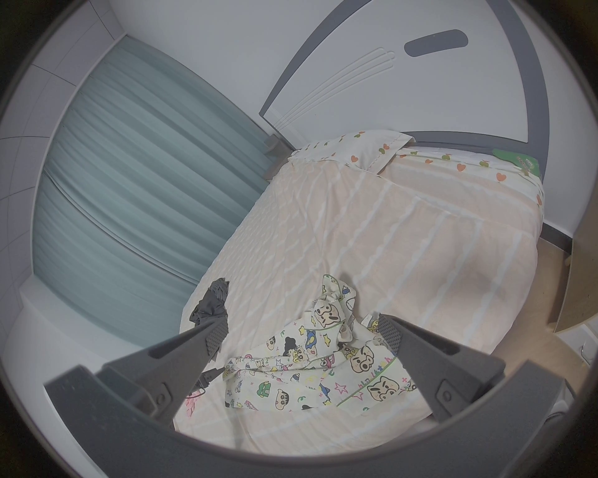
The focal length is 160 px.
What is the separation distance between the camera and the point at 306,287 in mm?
427

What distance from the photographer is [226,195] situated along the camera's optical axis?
1480 mm

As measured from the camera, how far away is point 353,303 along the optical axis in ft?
0.956

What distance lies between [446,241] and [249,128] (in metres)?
1.733

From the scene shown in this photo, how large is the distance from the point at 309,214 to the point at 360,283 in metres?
0.282

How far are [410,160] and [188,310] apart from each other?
183.3 cm

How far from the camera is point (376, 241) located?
343 mm

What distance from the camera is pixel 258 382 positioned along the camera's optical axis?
1.076ft

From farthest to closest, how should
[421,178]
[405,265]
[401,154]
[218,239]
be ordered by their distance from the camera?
1. [218,239]
2. [401,154]
3. [421,178]
4. [405,265]

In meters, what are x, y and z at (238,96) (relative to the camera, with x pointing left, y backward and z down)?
(0.497, -1.005, -1.177)

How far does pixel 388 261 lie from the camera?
12.01 inches

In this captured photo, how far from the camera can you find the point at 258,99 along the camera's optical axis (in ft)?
2.973

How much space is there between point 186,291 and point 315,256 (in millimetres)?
1859

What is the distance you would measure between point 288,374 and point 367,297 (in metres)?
0.242

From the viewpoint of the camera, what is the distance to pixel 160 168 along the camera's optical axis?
3.627 feet

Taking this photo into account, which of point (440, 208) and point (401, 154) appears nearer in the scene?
point (440, 208)

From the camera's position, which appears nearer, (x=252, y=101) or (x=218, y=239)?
(x=252, y=101)

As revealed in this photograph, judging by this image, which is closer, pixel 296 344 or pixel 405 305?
pixel 405 305

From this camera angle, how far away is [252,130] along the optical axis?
4.491 ft

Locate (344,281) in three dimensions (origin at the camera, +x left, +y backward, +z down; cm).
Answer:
(-10.7, -35.6, 9.6)

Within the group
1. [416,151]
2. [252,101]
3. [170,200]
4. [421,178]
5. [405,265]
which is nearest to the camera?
[405,265]

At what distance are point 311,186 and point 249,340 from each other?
0.556m

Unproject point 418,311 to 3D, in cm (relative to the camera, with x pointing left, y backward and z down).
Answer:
(-20.2, -21.9, 12.2)
